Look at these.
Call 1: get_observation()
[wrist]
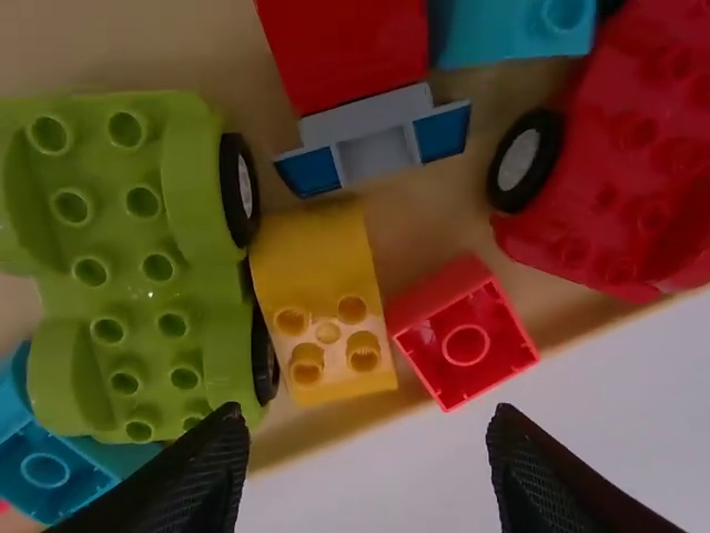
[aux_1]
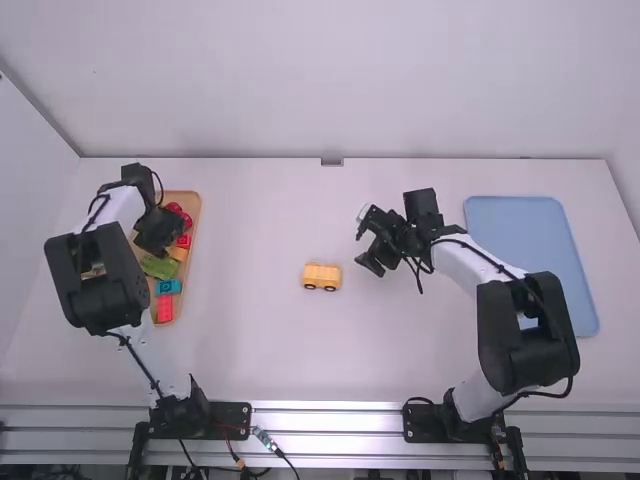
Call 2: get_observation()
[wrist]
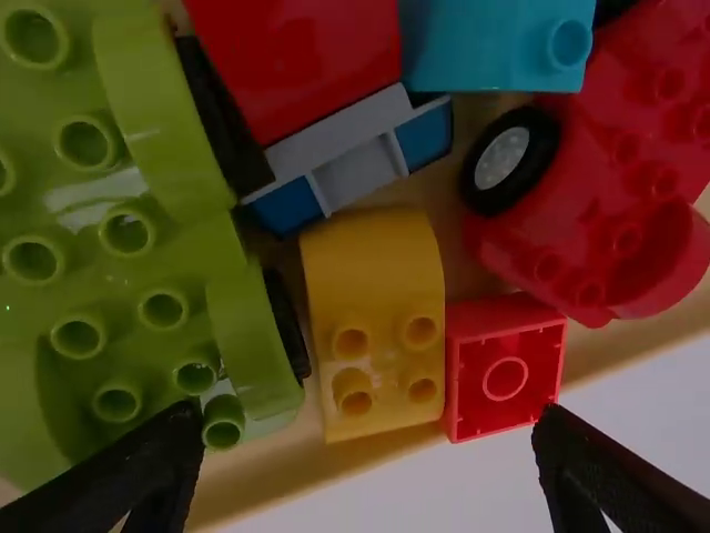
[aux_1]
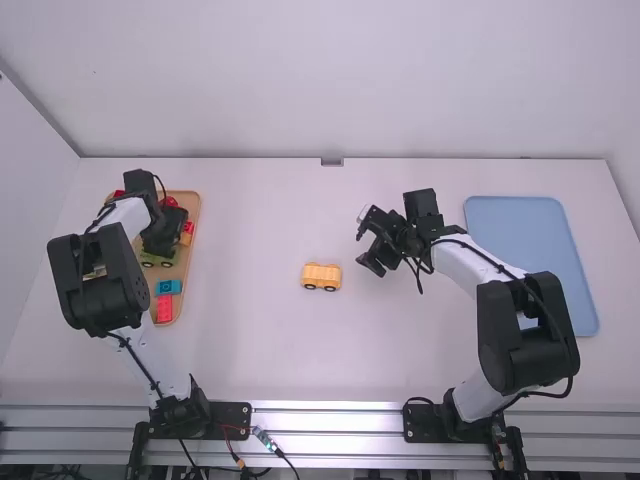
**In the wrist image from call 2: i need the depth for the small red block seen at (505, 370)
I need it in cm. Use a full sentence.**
Along the camera's viewing axis, the small red block seen at (505, 370) is 11.7 cm out.

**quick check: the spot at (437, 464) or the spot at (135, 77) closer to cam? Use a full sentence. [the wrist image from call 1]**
Comparing how far the spot at (437, 464) and the spot at (135, 77) are from the camera, the nearer is the spot at (135, 77).

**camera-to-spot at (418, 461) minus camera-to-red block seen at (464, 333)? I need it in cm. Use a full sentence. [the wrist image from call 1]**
Depth-wise, the spot at (418, 461) exceeds the red block seen at (464, 333) by 4.1 cm.

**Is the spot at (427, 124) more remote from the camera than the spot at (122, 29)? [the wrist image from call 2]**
yep

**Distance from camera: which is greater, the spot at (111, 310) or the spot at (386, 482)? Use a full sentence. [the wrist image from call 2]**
As for the spot at (111, 310) and the spot at (386, 482), the farther away is the spot at (386, 482).

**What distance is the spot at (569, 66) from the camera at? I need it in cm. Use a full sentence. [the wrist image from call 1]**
The camera is separated from the spot at (569, 66) by 11.6 cm.

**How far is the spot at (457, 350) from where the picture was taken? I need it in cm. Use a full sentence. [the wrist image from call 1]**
The z-distance from the camera to the spot at (457, 350) is 12.4 cm.

